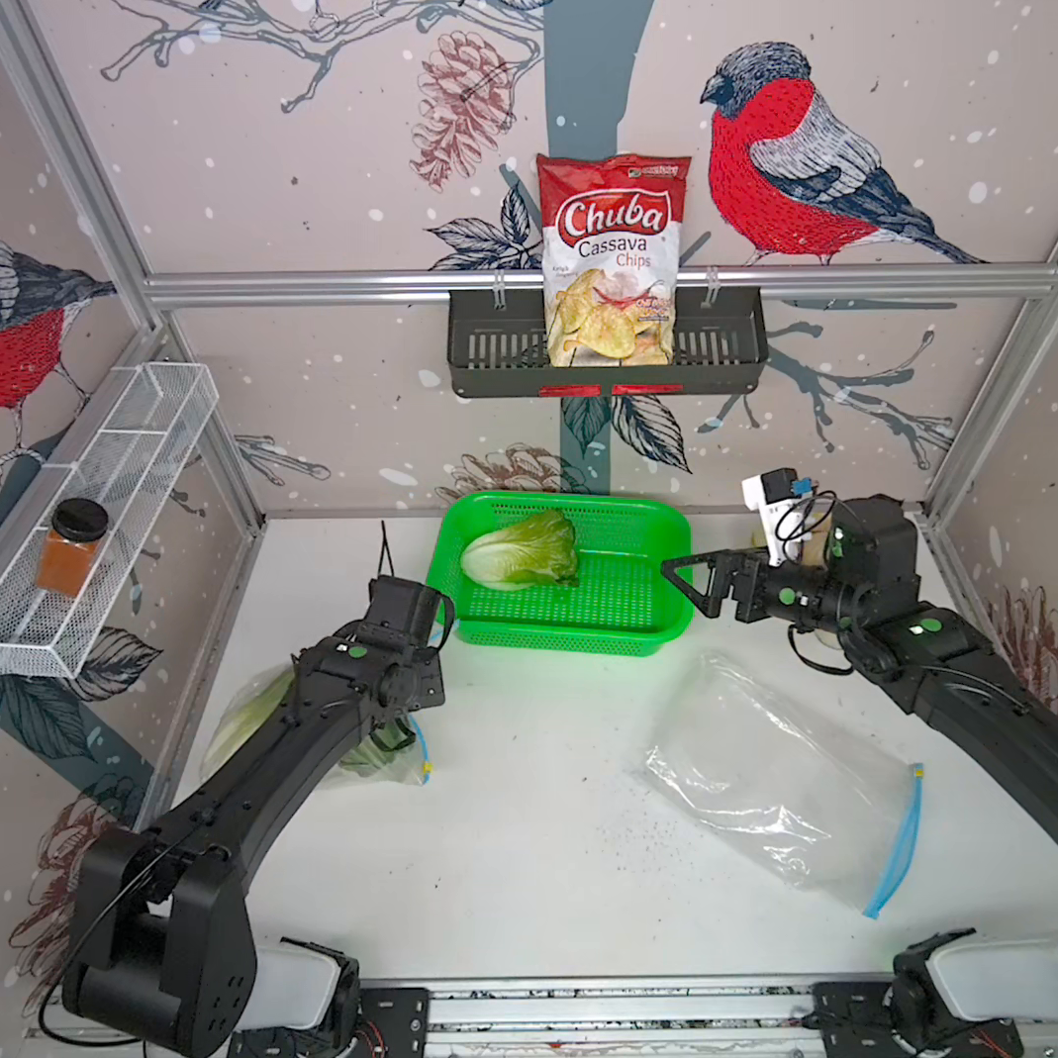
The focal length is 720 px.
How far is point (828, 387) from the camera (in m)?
1.134
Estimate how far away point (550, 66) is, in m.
0.801
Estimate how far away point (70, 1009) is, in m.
0.431
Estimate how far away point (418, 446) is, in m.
1.197
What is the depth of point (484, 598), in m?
1.120
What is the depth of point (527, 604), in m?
1.104
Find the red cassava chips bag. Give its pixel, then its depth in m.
(611, 229), 0.868 m
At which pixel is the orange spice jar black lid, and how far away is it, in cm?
(67, 550), 67.4 cm
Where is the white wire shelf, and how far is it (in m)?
(129, 450), 0.879 m
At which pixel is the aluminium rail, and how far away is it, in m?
(500, 1025), 0.761 m
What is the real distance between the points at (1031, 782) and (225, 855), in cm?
52.6
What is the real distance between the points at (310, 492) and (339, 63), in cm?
65.4
